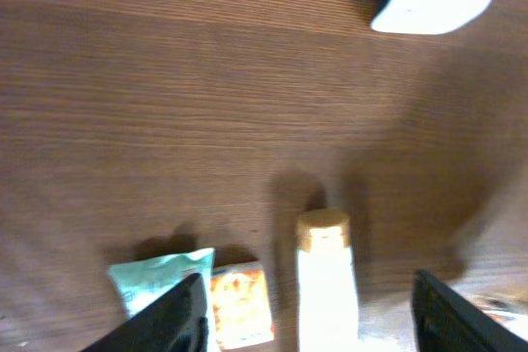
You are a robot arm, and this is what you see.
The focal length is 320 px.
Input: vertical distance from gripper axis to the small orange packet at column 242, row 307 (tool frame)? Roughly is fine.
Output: down: 0.16 m
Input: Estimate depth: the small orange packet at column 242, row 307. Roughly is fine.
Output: 0.28 m
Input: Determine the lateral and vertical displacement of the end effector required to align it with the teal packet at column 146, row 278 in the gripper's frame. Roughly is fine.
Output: left: 0.13 m / down: 0.11 m
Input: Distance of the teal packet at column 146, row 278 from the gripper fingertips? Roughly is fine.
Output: 0.22 m
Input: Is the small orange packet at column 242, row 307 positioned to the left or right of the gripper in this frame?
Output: left
